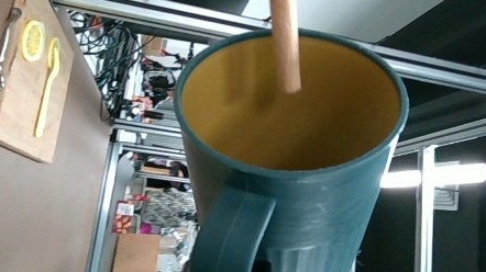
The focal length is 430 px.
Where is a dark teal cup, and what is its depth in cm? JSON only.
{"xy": [288, 219], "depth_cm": 13.0}
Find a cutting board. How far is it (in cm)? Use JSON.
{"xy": [12, 110], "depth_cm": 58.8}
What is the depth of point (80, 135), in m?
1.211
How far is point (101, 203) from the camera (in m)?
2.236
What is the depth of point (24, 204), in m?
0.775
